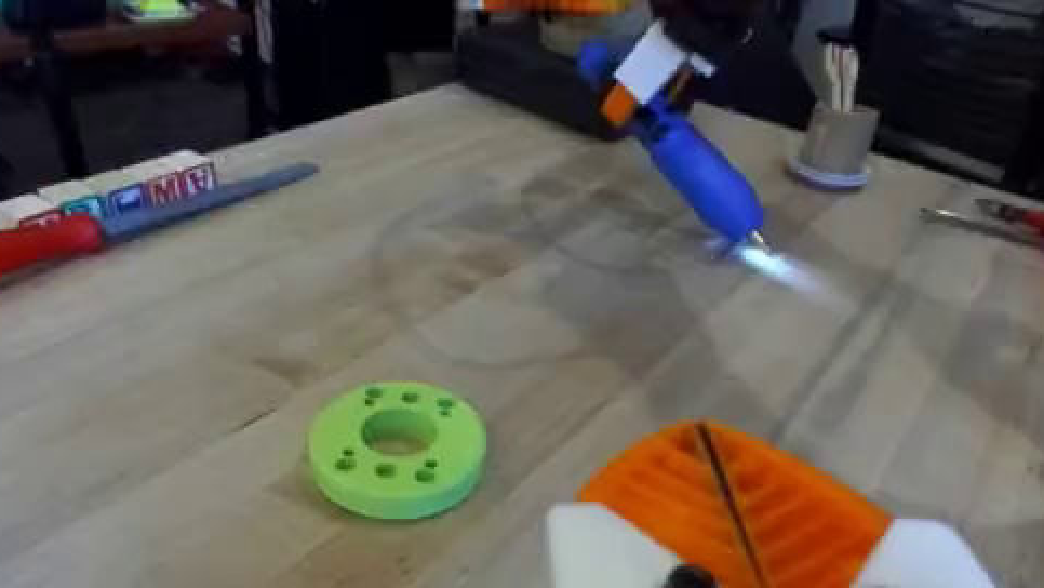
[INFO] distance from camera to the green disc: 41.6 centimeters
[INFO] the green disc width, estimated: 8.5 centimeters
